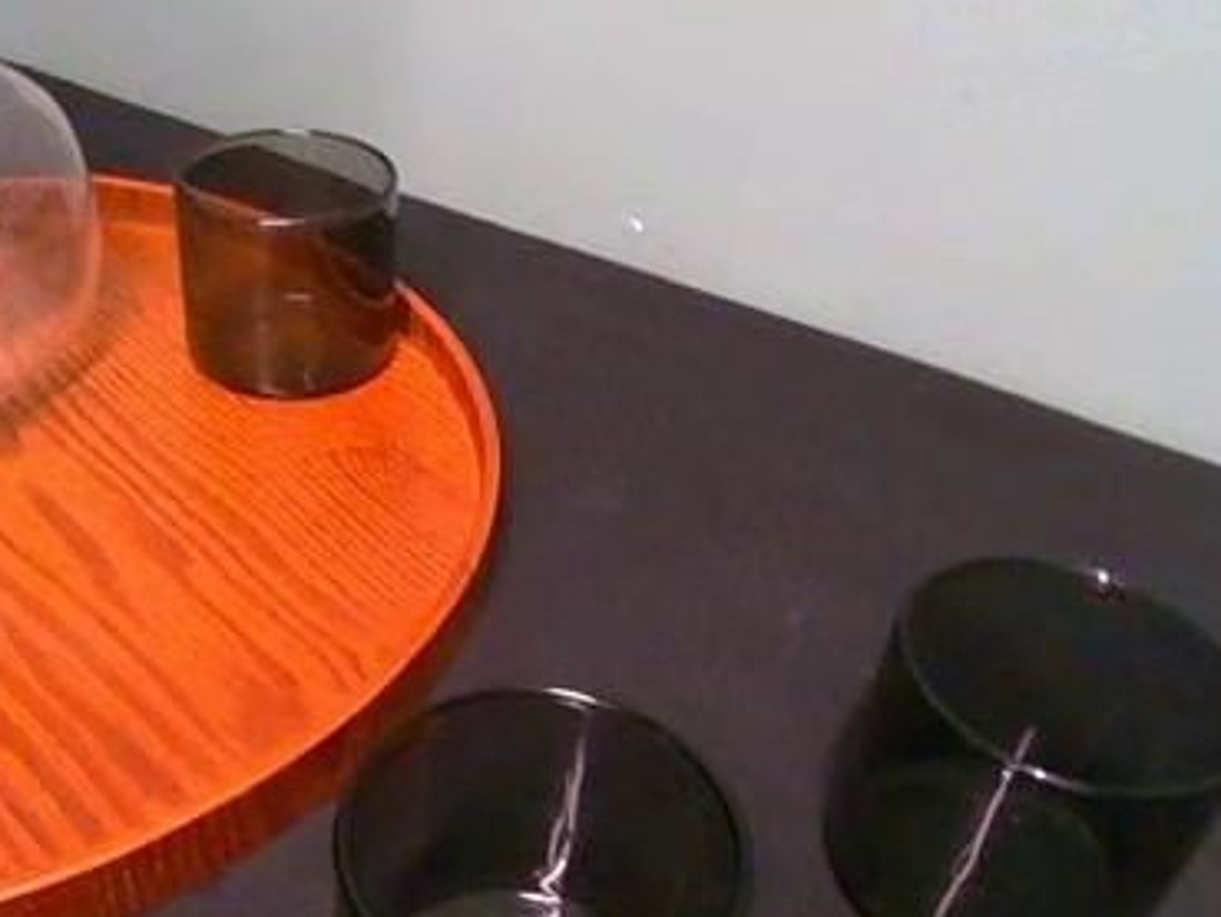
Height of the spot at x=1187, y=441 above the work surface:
0.0 centimetres
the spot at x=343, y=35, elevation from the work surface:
5.1 centimetres
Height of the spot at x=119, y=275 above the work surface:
0.0 centimetres
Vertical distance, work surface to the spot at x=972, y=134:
7.3 centimetres
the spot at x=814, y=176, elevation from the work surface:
4.7 centimetres
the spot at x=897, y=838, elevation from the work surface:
2.4 centimetres
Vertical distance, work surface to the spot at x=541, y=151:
2.8 centimetres
